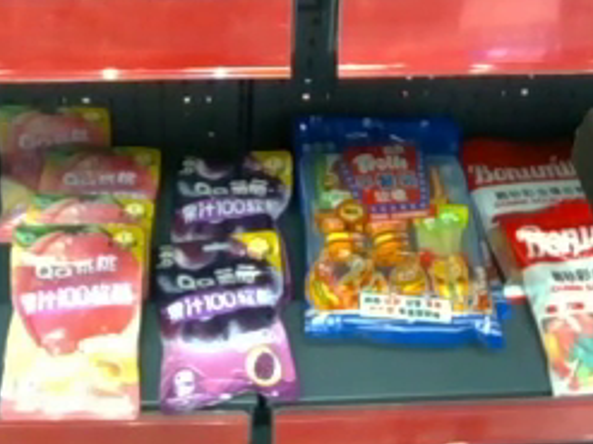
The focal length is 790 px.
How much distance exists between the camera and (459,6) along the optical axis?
1.062 feet

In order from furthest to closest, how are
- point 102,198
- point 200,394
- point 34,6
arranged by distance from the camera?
point 102,198 → point 200,394 → point 34,6

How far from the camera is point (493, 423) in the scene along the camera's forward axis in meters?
0.673

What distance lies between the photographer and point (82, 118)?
749 mm

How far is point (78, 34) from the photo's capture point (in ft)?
1.012

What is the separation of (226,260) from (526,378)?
0.265 m

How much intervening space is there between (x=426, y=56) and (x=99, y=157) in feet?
1.553

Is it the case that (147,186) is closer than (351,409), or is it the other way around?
(351,409)

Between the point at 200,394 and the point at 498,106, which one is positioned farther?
the point at 498,106

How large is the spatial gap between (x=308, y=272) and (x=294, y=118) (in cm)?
17.7

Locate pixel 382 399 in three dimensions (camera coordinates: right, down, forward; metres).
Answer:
(0.067, 0.140, 0.654)

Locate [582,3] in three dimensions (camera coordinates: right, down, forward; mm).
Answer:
(115, -89, 329)

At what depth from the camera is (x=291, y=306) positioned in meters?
0.686

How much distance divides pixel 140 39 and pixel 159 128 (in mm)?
462

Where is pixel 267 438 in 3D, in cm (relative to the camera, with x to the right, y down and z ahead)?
(-2.5, 17.4, 65.7)

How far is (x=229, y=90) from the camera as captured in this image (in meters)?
0.761

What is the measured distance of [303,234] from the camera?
72.2 centimetres

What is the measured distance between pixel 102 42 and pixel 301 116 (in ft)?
1.585

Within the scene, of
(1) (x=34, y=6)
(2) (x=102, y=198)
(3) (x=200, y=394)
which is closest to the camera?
(1) (x=34, y=6)

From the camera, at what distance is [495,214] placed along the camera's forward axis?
74.2cm

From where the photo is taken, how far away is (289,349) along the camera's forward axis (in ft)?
2.163

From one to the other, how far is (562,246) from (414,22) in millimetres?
437

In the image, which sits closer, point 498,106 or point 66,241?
point 66,241
